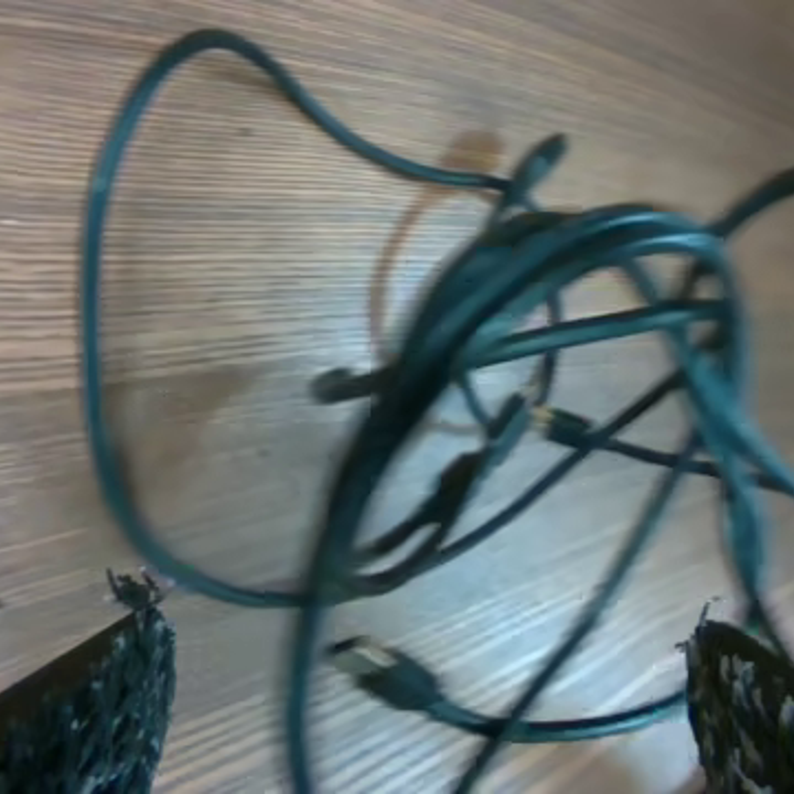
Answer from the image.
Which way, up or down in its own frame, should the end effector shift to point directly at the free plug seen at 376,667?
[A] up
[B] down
B
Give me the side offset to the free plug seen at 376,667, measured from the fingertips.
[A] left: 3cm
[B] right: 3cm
A
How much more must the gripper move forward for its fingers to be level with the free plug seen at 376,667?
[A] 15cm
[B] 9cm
A
